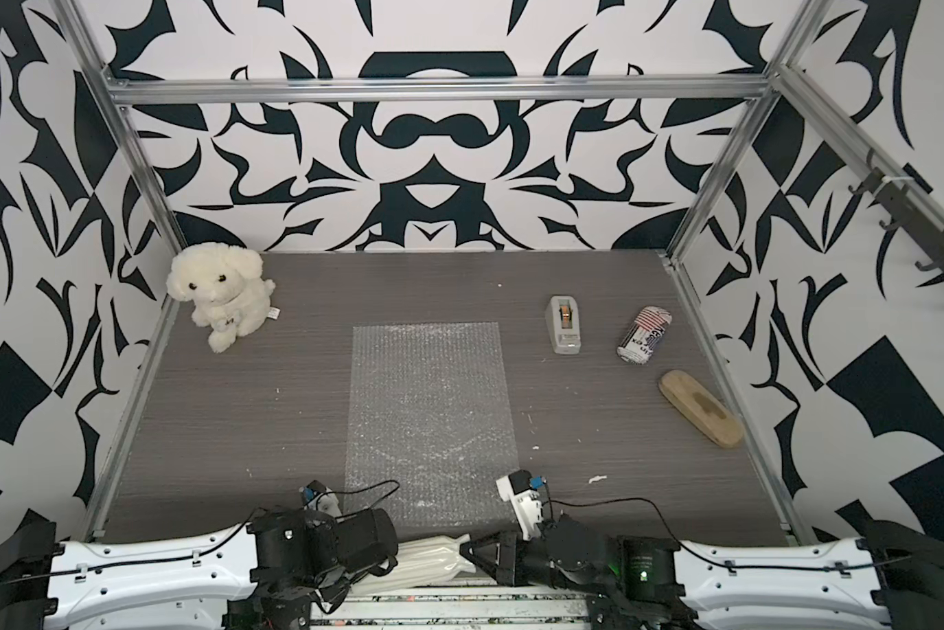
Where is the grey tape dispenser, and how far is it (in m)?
(564, 314), 1.055 m
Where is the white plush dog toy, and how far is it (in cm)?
(233, 297), 98.9 cm
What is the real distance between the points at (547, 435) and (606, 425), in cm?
10.9
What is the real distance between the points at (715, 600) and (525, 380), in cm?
49.4
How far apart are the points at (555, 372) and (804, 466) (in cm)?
44.7
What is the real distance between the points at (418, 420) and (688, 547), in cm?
47.9
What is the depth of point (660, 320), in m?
1.067
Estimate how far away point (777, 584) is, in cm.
51.9
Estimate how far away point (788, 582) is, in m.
0.513
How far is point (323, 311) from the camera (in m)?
1.115
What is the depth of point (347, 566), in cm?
59.6
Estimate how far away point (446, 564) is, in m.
0.741
